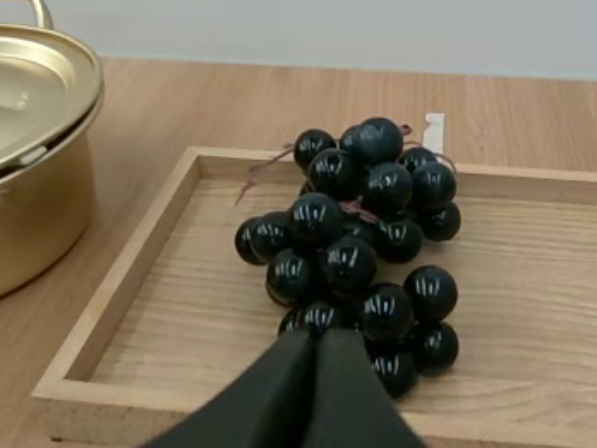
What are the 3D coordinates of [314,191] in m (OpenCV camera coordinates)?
(0.007, -0.014, 0.280)

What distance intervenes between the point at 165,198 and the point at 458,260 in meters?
0.143

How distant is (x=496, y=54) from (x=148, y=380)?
0.317m

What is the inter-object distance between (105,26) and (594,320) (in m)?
0.395

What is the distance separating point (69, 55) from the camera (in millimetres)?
346

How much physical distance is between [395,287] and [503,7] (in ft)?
0.887

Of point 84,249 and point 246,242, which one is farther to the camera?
point 84,249

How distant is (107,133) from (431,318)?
0.873 feet

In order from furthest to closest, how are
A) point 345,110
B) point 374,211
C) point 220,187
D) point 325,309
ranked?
point 345,110
point 220,187
point 374,211
point 325,309

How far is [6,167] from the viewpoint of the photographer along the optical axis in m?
0.273

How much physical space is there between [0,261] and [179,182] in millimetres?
85

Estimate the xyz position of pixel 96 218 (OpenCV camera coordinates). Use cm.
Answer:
(-10.2, -0.3, 36.2)

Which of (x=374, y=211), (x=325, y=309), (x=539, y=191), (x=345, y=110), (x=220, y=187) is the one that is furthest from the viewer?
(x=345, y=110)

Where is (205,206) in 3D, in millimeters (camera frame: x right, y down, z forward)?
(-46, -9, 347)

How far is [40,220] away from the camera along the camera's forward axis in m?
0.308

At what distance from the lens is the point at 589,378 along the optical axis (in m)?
0.245

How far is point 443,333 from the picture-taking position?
243 millimetres

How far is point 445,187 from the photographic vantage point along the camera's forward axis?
10.92 inches

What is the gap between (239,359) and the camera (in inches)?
10.62

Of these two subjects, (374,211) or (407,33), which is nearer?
(374,211)

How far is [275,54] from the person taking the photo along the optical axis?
0.482m

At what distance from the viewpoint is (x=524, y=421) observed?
23.5 cm

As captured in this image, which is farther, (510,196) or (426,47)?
(426,47)
